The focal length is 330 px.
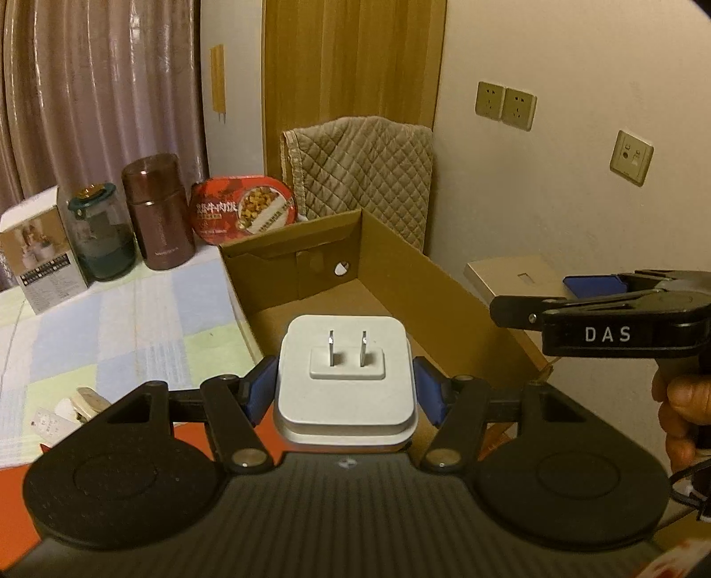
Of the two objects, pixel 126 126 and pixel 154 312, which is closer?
pixel 154 312

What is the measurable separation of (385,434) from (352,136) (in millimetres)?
701

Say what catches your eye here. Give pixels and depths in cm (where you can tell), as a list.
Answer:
- pastel checked cloth [133,329]: 43.1 cm
- brown flask [158,214]: 49.3 cm
- white power adapter [345,383]: 12.5 cm
- curtain [98,89]: 86.1 cm
- white carton [42,258]
- red instant-meal bowl [242,209]: 58.8 cm

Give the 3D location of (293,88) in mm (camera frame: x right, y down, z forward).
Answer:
(-114, -407, 607)

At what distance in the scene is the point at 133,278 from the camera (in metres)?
0.523

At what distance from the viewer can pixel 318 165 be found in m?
0.687

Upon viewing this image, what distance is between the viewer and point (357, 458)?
0.061 meters

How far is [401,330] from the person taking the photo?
147mm

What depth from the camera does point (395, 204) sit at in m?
0.849

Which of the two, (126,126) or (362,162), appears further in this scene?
(126,126)

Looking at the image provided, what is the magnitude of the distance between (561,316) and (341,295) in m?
0.412

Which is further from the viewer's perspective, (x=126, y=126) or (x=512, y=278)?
(x=126, y=126)

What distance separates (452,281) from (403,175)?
1.769ft

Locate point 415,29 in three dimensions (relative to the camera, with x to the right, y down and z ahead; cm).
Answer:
(17.2, -64.4, 65.2)

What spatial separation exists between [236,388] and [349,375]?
4.4 centimetres

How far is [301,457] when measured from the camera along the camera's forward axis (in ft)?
0.200

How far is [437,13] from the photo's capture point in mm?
644

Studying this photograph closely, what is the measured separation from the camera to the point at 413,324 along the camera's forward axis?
449 millimetres
